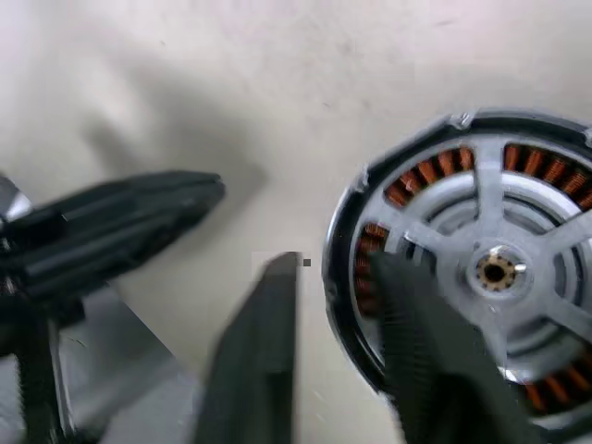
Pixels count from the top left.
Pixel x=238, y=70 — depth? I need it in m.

0.166 metres

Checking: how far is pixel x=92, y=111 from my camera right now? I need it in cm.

18.9 centimetres

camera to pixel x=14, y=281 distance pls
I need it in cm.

11.4 centimetres

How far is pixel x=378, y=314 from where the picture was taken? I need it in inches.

3.2 inches

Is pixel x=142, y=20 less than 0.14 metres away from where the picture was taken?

no

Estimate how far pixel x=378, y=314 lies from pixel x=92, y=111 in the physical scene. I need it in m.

0.181 metres

